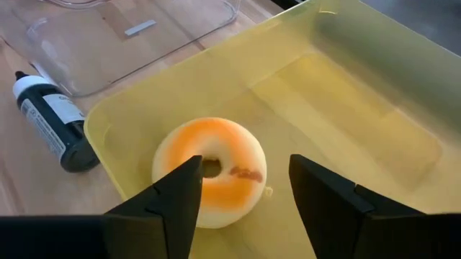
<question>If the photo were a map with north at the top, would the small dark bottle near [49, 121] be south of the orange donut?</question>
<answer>no</answer>
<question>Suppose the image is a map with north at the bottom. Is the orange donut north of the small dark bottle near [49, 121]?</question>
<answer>yes</answer>
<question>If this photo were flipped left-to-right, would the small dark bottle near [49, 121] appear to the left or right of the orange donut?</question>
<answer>right</answer>
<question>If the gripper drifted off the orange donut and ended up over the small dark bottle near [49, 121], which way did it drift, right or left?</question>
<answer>left</answer>
